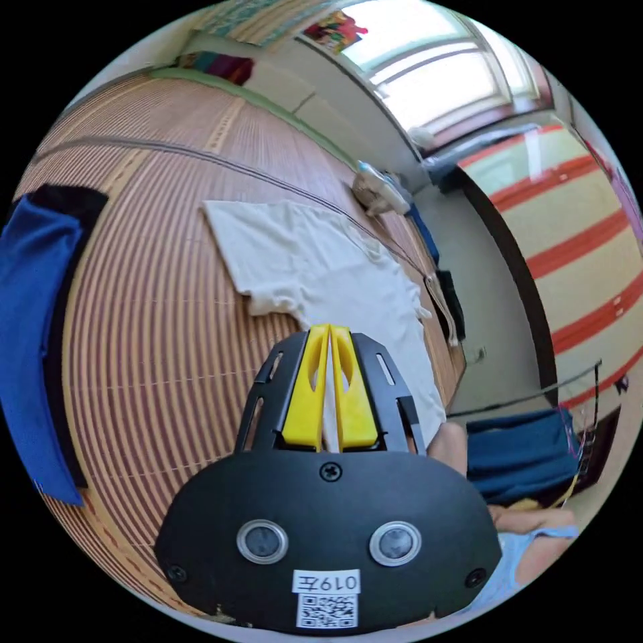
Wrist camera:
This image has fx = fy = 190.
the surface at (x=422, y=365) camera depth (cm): 66
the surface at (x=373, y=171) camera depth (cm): 75
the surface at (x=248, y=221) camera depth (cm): 29
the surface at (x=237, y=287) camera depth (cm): 24
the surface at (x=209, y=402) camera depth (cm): 18
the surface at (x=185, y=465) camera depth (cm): 13
